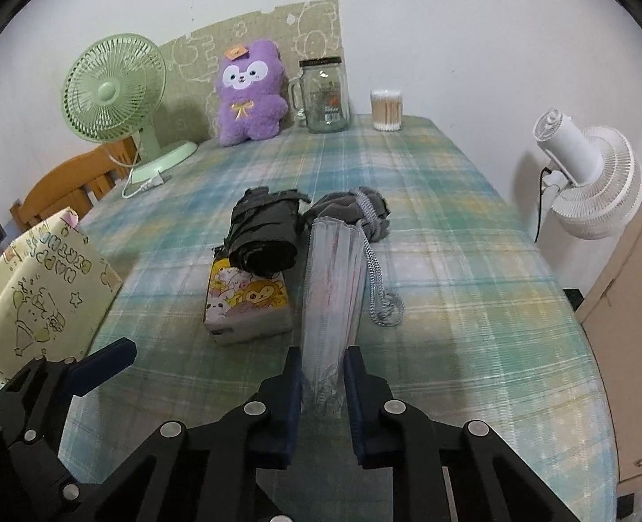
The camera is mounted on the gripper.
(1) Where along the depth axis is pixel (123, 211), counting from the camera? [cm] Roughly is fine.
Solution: 36 centimeters
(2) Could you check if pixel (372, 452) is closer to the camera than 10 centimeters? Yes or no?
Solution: yes
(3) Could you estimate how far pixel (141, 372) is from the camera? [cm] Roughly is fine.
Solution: 15 centimeters
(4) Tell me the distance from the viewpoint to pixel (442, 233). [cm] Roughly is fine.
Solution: 21 centimeters
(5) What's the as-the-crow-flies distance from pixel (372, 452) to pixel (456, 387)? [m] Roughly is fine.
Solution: 0.08 meters
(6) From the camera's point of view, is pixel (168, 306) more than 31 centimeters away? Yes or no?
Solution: no
